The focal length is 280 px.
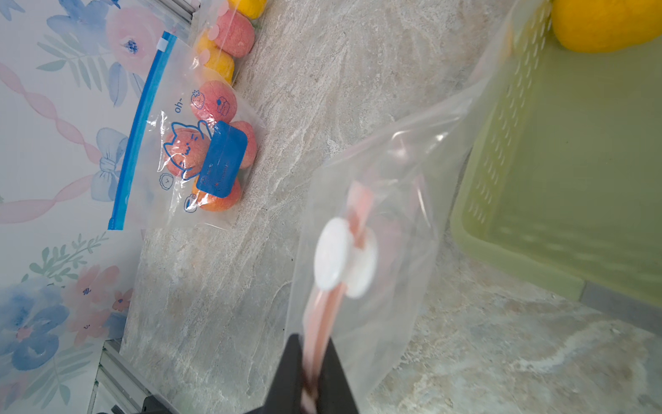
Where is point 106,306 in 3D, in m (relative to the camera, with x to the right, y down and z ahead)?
(-0.476, 0.196, 0.583)

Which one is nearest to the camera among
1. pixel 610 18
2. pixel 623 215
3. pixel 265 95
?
pixel 610 18

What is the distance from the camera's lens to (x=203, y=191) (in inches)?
14.47

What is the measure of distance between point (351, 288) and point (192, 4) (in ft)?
2.694

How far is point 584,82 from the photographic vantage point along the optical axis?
22.9 cm

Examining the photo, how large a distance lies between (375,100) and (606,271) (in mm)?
238

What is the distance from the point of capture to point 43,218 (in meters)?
0.482

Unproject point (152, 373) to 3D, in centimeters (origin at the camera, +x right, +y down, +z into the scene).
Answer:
(-29.8, 25.7, 47.0)

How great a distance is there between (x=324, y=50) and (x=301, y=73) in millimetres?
44

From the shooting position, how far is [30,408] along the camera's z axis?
1.635ft

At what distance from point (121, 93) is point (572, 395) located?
0.794 metres

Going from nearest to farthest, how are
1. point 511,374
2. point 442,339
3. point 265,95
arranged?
1. point 511,374
2. point 442,339
3. point 265,95

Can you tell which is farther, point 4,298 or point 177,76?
point 4,298

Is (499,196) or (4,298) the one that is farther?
(4,298)

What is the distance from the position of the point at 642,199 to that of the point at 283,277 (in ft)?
1.053

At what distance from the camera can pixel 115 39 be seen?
0.555 m

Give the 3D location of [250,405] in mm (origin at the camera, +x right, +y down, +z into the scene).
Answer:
(-99, 223, 352)

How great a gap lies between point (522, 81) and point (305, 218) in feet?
0.783

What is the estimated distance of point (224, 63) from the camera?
44.7 cm

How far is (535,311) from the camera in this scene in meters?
0.227

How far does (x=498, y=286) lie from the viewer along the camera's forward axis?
0.241m

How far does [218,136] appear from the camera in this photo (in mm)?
362

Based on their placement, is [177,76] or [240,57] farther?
[240,57]
